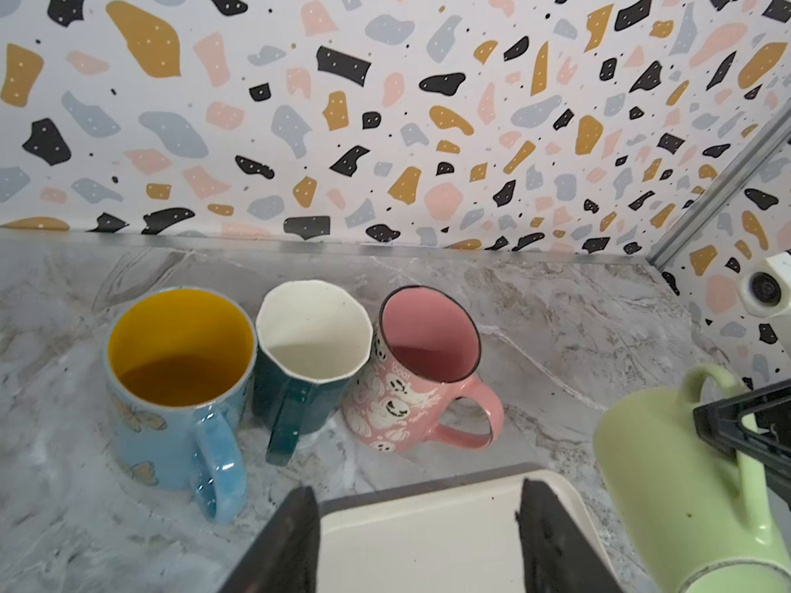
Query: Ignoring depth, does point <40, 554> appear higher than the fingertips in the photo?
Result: No.
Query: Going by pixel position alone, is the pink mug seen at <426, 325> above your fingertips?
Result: Yes.
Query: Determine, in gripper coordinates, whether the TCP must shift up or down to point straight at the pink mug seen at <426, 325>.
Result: It's down in the gripper's frame.
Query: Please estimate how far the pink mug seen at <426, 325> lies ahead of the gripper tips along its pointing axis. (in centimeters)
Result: 26.5 centimeters ahead.
